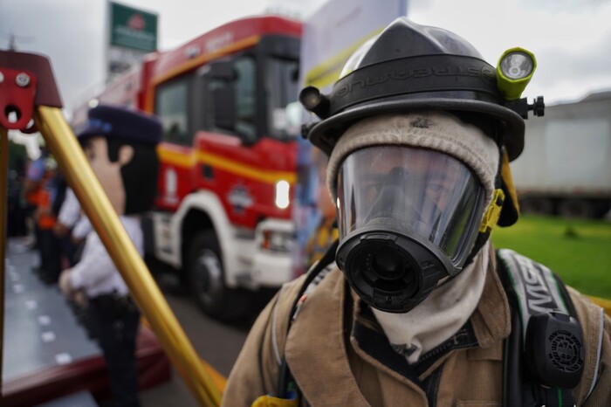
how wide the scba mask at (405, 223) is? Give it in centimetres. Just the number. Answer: 17.7
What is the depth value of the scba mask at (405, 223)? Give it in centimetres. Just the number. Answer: 62.4
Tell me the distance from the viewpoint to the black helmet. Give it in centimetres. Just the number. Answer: 63.8
